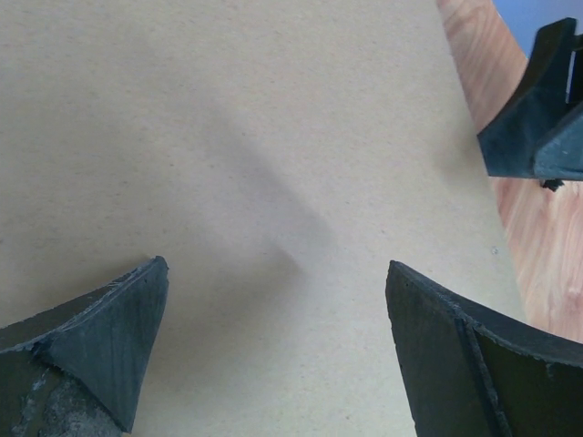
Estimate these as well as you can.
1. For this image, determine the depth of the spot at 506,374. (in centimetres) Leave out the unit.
7.3
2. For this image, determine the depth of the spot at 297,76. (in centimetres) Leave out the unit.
18.1
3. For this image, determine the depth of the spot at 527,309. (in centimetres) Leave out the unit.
32.8
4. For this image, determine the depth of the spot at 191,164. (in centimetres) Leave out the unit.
16.1
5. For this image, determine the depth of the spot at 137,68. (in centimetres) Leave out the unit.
15.6
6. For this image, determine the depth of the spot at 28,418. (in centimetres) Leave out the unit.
6.5
